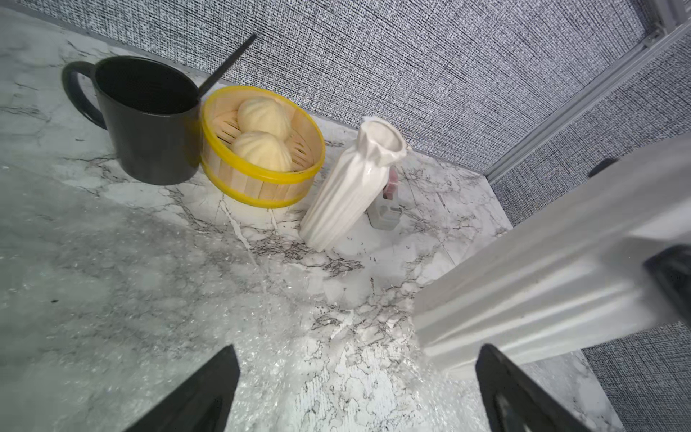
the black mug located at column 149, row 123 z distance from camera: 222 millimetres.
lens-to-small vase located at column 347, row 187 distance: 251 millimetres.
pixel column 336, row 392 distance from viewpoint: 263 millimetres.
the grey tape dispenser located at column 384, row 213 z-depth: 401 millimetres.
pixel column 438, row 234 vs the yellow steamer basket located at column 261, row 183 nearer camera: The yellow steamer basket located at column 261, row 183.
Euclidean the black mug located at column 149, row 123–the yellow steamer basket located at column 261, row 183: 115 millimetres.
3D dist pixel column 488, row 99 to pixel column 336, row 392: 679 millimetres.
distance from camera to pixel column 310, row 293: 306 millimetres.
